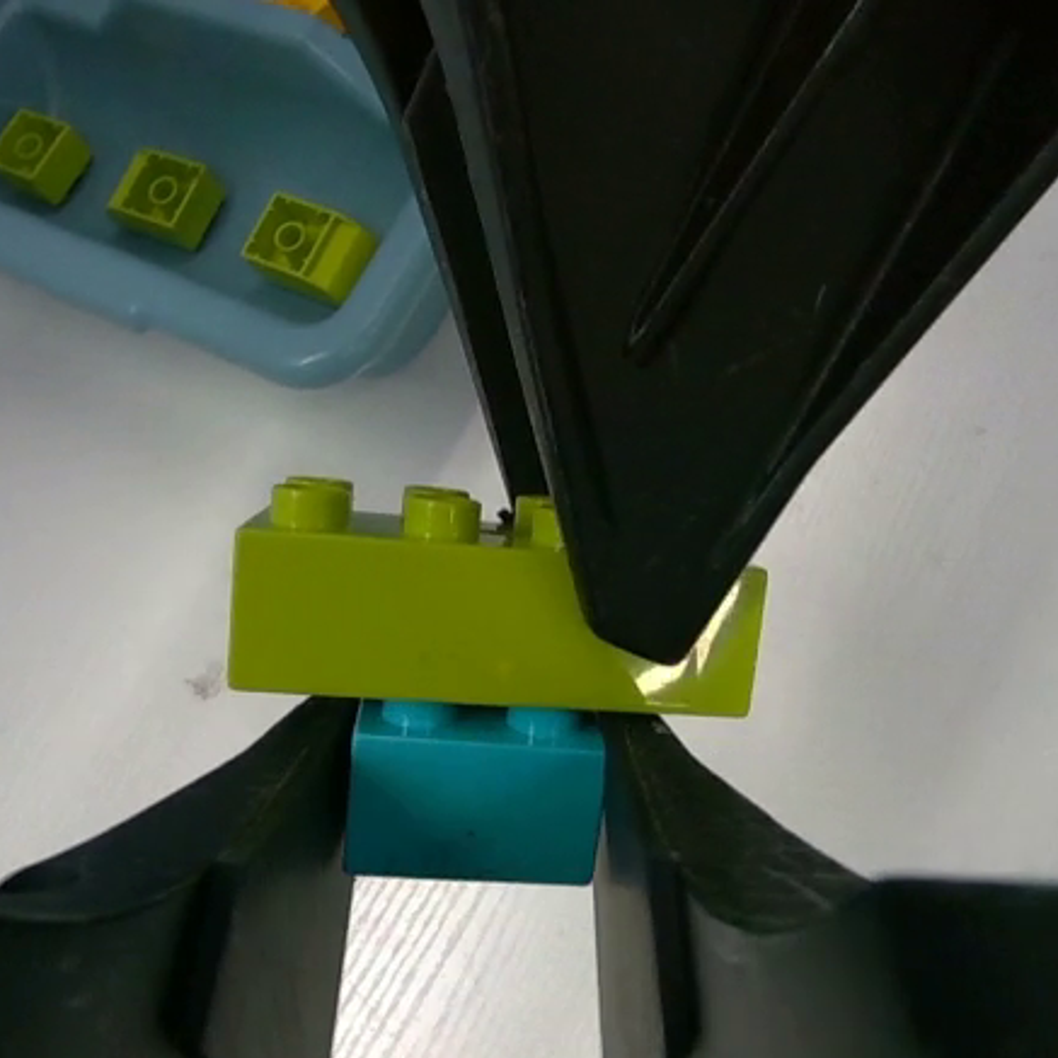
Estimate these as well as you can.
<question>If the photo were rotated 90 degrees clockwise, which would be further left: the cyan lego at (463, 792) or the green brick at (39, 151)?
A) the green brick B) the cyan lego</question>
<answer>B</answer>
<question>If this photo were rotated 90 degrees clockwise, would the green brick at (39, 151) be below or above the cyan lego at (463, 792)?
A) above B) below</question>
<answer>A</answer>
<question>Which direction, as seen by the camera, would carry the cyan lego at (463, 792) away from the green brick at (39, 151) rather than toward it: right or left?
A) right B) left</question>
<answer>A</answer>
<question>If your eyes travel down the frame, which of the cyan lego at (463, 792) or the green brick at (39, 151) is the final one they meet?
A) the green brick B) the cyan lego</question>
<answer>B</answer>
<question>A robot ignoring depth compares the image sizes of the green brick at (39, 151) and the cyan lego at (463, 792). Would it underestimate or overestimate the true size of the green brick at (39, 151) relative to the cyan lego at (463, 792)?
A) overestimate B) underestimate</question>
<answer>B</answer>
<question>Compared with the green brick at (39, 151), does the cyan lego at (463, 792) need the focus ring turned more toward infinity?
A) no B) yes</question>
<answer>A</answer>
